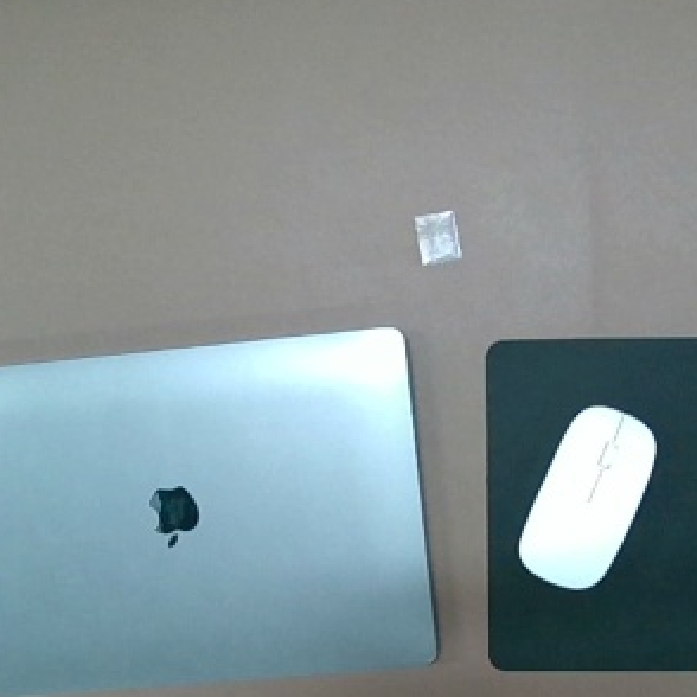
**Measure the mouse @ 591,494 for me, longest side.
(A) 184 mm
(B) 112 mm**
B

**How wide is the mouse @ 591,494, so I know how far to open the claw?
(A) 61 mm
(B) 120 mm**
A

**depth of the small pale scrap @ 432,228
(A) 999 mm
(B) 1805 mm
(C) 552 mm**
C

